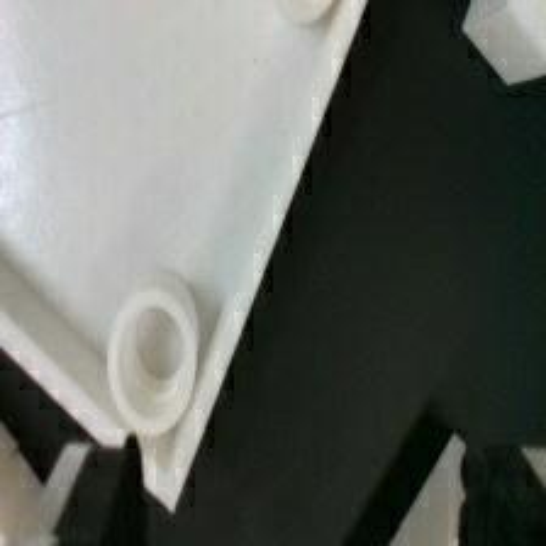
the spot at pixel column 59, row 25 or the spot at pixel column 457, row 76 farther away: the spot at pixel column 457, row 76
round socket position in the image: column 154, row 349
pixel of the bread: not found
